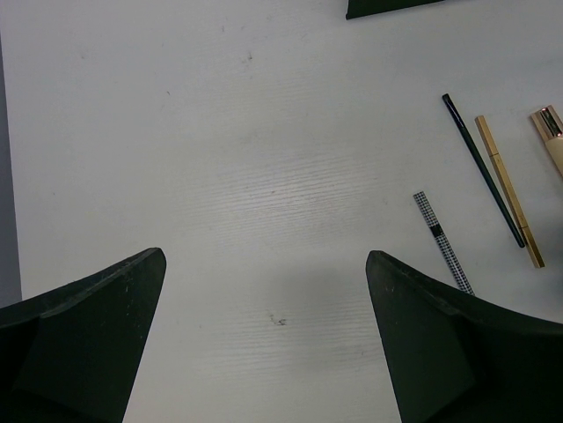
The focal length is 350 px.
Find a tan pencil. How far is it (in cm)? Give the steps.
Location: (501, 172)
Opposite edges: (479, 116), (540, 267)
Size in the image = √((540 − 479)² + (267 − 116)²) = 163 px
Real size ≈ 15.1 cm
Depth = focal length × real size / size in the image = 350 × 15.1 / 163 = 32.4 cm
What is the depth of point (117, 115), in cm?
37.6
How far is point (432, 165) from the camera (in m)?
0.33
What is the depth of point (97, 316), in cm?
9.5
